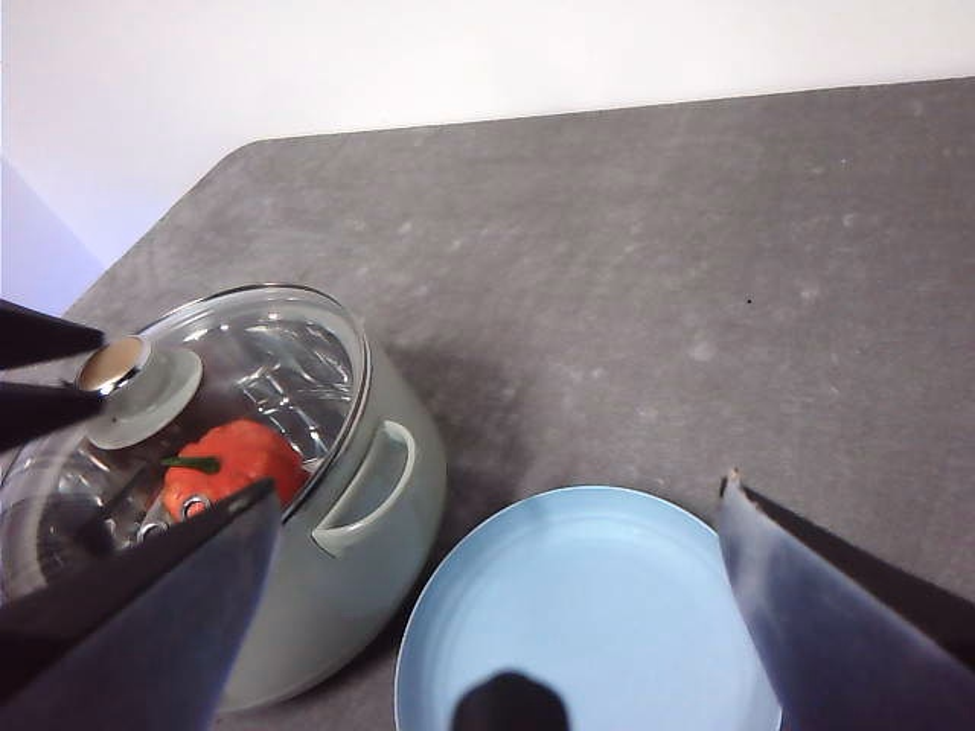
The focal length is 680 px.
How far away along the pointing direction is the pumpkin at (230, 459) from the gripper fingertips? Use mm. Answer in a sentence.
For the fingertips to be even with the pumpkin at (230, 459), the arm must advance 248 mm.
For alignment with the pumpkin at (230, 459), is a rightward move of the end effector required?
no
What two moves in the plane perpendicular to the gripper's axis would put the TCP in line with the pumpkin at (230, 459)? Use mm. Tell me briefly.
It's 160 mm left and 130 mm down.
